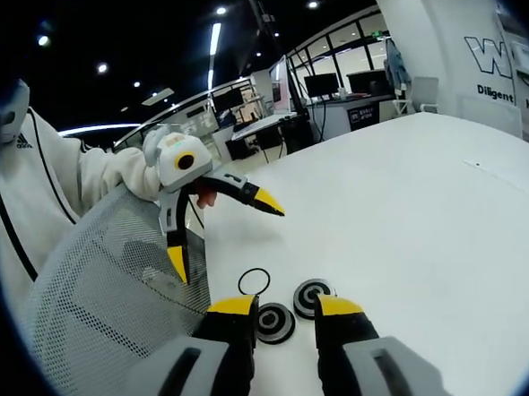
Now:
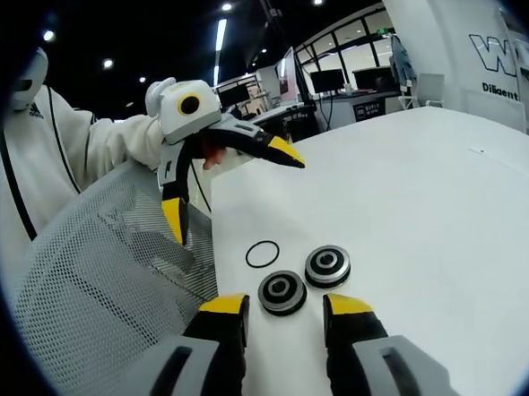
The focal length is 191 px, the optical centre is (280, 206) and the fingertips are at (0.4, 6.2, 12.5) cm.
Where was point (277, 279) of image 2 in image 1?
[267, 311]
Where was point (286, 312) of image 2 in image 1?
[277, 341]
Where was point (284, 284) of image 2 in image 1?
[274, 317]
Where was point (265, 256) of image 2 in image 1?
[257, 284]
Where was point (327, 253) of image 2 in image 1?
[314, 288]
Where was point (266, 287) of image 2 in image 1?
[257, 318]
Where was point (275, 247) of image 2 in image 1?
[266, 275]
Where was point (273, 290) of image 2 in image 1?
[264, 323]
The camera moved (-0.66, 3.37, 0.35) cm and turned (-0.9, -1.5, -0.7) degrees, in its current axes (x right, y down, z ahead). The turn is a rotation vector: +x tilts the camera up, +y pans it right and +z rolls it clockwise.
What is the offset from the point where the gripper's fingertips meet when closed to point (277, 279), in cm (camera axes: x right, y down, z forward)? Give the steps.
Same point in image 1: (267, 311)
Lens distortion: too large to triangulate
Depth ≈ 16.3 cm
Right of the camera ≈ -0.2 cm
Down from the camera ≈ 6.5 cm
From the fingertips = (right, down, depth) − fingertips = (-0.2, 6.5, 16.3) − (0.4, 6.2, 12.5) = (-0.6, 0.3, 3.8) cm
Between the fingers? no
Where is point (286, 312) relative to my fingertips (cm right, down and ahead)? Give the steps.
Same point in image 1: (277, 341)
Lens distortion: too large to triangulate
Depth ≈ 14.1 cm
Right of the camera ≈ 0.5 cm
Down from the camera ≈ 8.8 cm
From the fingertips = (right, down, depth) − fingertips = (0.5, 8.8, 14.1) − (0.4, 6.2, 12.5) = (0.1, 2.6, 1.6) cm
Between the fingers? no
